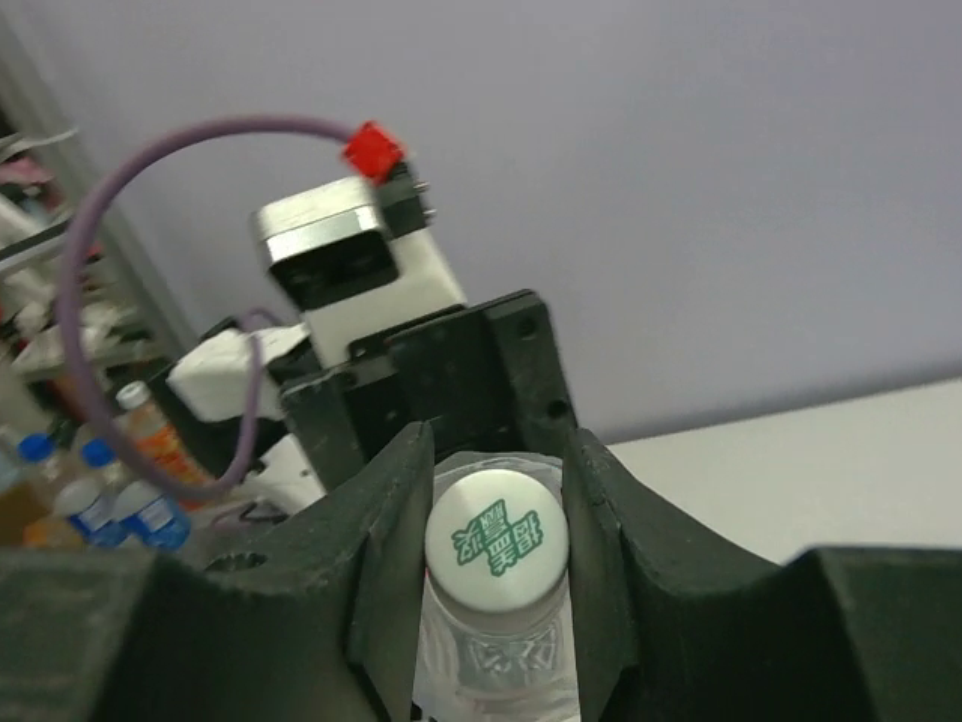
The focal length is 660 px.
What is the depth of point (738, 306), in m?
0.774
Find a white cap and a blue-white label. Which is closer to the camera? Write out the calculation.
White cap: at (495, 522), depth ≈ 13.2 cm
Blue-white label: at (158, 522), depth ≈ 78.1 cm
Compare the depths: 13.2 < 78.1
Closer: white cap
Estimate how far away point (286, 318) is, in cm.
73.7
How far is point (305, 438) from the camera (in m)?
0.228
